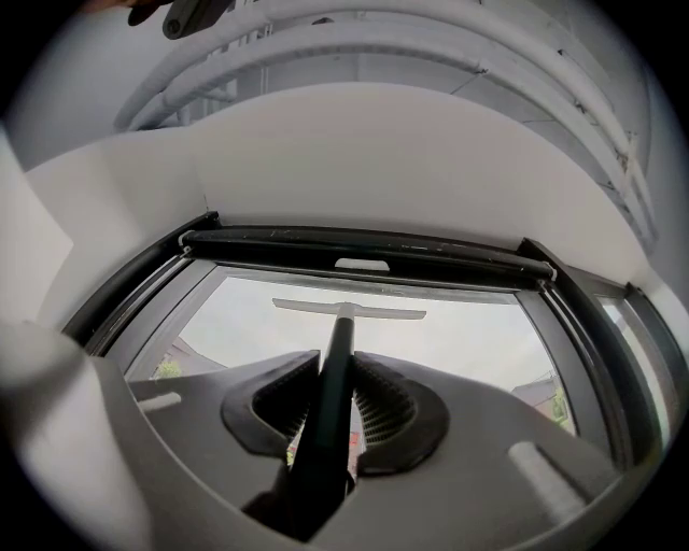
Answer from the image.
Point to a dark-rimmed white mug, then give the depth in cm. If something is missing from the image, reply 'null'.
null

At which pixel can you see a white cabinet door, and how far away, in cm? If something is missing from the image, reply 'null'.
null

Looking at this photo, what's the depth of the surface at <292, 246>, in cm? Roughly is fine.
25

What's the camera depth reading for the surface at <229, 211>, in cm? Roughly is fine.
38

